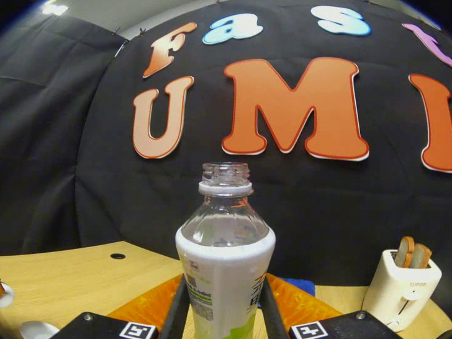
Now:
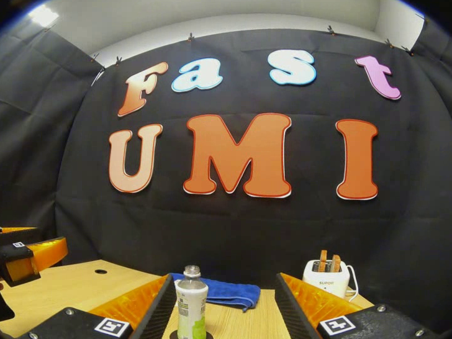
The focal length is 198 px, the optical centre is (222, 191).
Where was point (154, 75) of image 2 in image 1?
[181, 34]
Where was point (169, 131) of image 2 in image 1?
[202, 83]
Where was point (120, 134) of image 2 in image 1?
[145, 94]
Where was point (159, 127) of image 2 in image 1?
[189, 79]
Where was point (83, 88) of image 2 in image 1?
[105, 59]
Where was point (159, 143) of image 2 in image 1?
[190, 96]
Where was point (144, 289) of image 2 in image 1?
on the gripper
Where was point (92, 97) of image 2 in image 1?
[116, 66]
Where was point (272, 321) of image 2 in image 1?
hidden
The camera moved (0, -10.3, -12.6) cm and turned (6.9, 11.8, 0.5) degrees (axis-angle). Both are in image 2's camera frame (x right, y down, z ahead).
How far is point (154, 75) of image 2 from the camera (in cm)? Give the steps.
Same point in image 1: (181, 34)
Lens distortion: too large to triangulate
Depth ≈ 80.7 cm
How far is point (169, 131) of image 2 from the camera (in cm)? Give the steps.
Same point in image 1: (202, 83)
Lens distortion: too large to triangulate
Depth ≈ 71.7 cm
